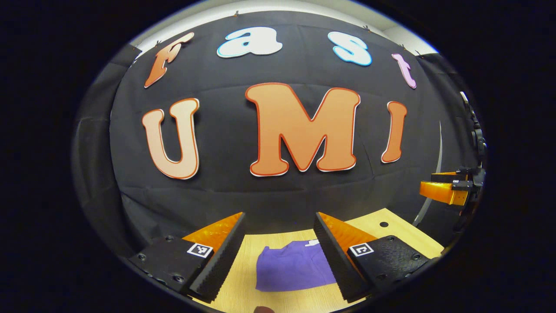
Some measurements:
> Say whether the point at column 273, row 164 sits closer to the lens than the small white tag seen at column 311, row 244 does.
Yep
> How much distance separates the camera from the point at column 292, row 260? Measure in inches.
16.4
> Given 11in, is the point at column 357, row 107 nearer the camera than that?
Nope
